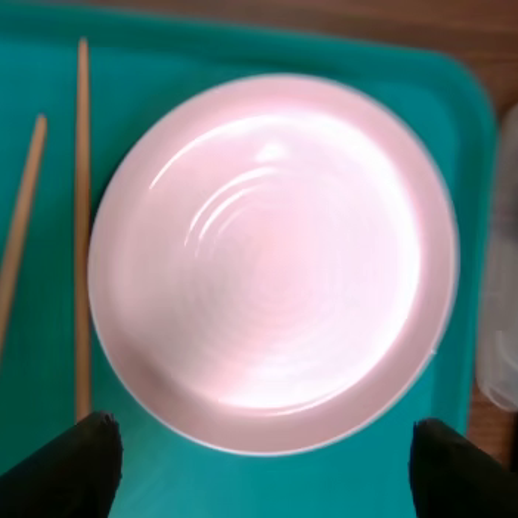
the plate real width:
19.2 cm
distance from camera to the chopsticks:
22.7 cm
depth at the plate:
25.1 cm
